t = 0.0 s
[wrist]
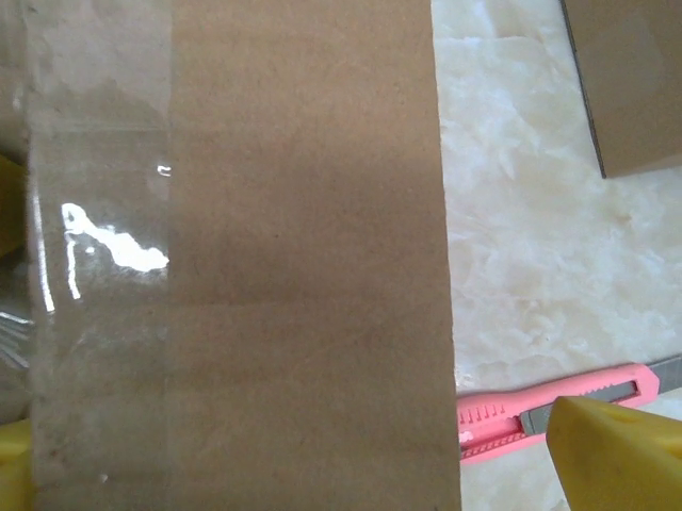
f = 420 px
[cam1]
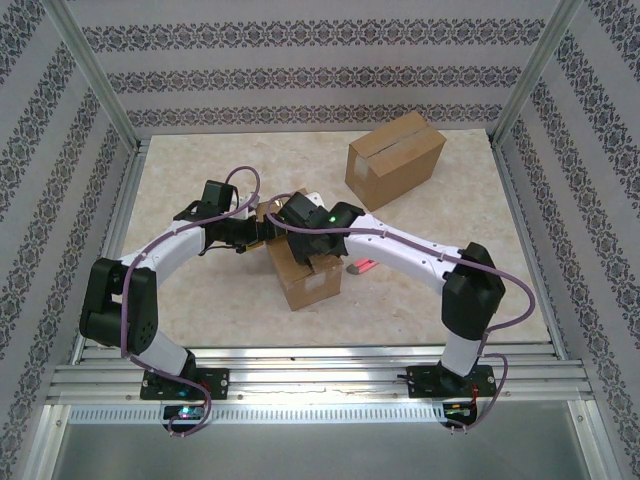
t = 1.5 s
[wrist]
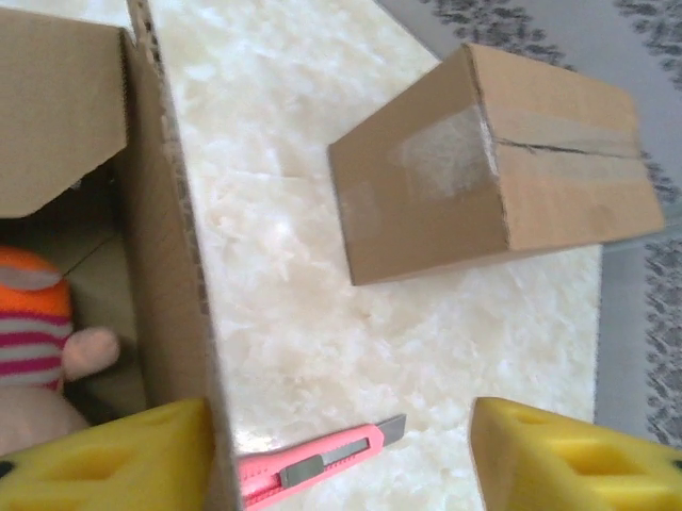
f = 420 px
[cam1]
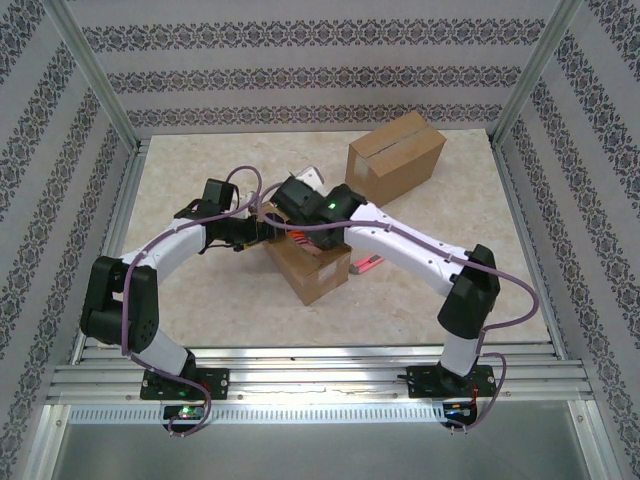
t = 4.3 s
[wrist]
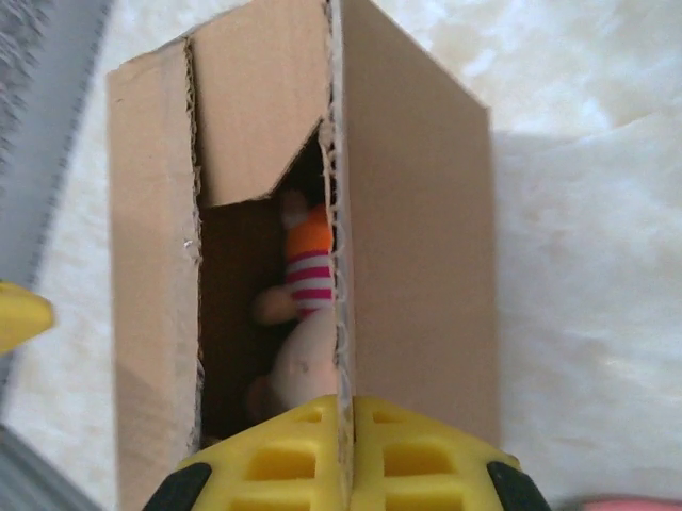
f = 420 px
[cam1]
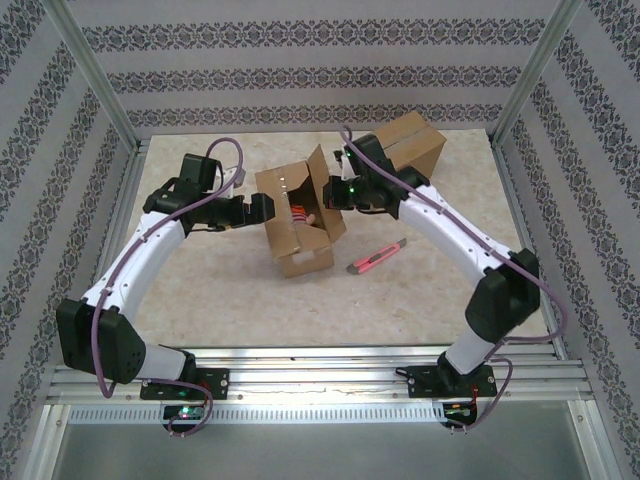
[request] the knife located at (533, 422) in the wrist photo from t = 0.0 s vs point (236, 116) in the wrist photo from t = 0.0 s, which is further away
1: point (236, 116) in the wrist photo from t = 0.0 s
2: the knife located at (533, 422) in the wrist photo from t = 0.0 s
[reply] 2
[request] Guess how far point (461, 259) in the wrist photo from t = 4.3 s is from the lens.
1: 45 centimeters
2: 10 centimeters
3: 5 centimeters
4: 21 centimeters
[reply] 4
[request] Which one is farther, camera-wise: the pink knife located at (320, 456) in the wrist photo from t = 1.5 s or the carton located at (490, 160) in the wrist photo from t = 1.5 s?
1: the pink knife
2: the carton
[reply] 1
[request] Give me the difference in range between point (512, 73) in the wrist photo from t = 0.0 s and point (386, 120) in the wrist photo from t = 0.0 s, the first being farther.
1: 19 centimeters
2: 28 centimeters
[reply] 1
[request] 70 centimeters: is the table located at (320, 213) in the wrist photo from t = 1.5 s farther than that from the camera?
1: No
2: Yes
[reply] 1
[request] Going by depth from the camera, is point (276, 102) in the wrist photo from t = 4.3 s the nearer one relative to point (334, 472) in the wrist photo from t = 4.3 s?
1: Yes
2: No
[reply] 2
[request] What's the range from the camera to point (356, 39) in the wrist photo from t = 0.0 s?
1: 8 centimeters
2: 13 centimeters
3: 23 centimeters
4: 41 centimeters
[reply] 1
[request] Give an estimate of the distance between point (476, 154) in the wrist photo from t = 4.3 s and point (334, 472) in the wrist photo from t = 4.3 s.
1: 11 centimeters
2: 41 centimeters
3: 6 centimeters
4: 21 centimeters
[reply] 4
